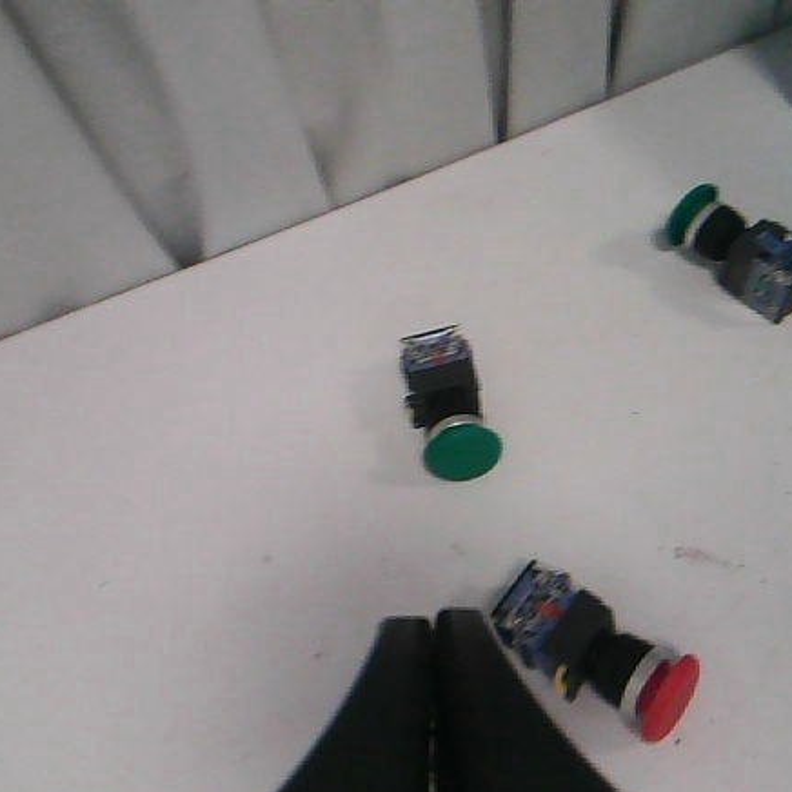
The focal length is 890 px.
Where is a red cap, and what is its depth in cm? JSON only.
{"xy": [665, 694], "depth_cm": 32.4}
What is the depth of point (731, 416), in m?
0.45
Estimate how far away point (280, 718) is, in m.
0.38
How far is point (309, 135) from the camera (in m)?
0.51
